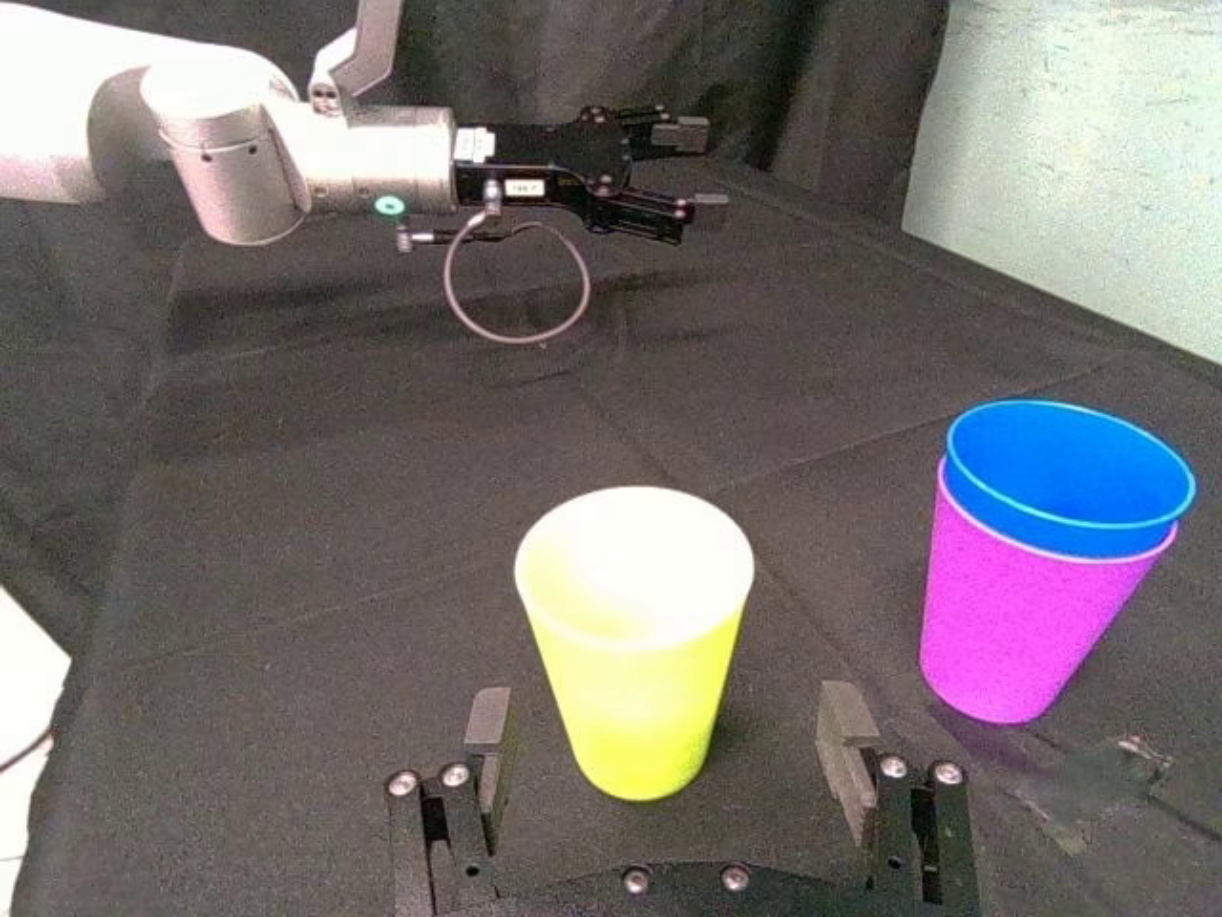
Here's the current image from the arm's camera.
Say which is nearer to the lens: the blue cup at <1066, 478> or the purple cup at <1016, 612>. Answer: The purple cup
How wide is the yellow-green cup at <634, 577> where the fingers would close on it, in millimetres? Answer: 56 millimetres
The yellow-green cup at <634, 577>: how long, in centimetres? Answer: 8.9 centimetres
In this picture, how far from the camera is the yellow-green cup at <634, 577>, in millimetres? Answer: 237 millimetres
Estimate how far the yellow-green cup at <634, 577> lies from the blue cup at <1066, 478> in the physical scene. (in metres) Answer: 0.147 metres
